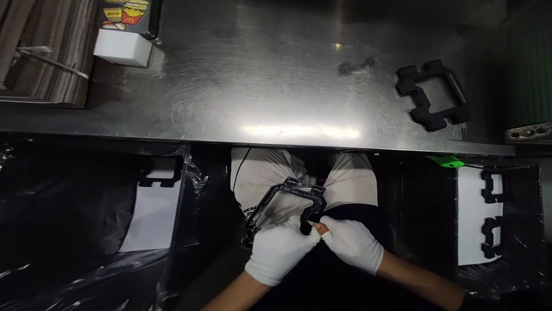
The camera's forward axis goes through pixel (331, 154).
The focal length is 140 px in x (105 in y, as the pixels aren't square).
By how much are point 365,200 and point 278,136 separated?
0.35m

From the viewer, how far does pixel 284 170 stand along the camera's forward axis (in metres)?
0.43

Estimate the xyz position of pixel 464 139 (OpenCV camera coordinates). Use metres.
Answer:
(0.301, -0.045, 0.319)

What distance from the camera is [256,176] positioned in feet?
1.22

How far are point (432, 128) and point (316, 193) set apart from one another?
320 mm

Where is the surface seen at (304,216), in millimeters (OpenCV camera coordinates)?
(-62, 185, 315)

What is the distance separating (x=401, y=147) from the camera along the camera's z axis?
294 mm

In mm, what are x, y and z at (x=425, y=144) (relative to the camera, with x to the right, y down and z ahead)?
(201, -28, 303)

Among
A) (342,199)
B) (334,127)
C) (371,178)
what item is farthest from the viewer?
(371,178)

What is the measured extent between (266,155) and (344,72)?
332 millimetres

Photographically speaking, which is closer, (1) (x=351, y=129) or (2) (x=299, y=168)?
(1) (x=351, y=129)

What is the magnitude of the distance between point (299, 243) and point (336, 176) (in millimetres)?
276

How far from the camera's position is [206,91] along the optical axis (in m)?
0.25

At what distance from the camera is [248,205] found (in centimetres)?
37.9

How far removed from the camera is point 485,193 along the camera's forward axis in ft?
1.84

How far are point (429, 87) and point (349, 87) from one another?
0.646 feet

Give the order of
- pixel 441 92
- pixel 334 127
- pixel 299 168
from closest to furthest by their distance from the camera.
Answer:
1. pixel 334 127
2. pixel 441 92
3. pixel 299 168

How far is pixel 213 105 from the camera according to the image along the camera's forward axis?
254 millimetres

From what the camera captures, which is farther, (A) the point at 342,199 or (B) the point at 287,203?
(A) the point at 342,199

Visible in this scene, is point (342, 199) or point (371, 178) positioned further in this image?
point (371, 178)

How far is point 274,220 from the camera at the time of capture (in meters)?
0.37

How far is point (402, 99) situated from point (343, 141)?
0.18 m

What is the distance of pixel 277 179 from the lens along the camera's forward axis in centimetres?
39.8
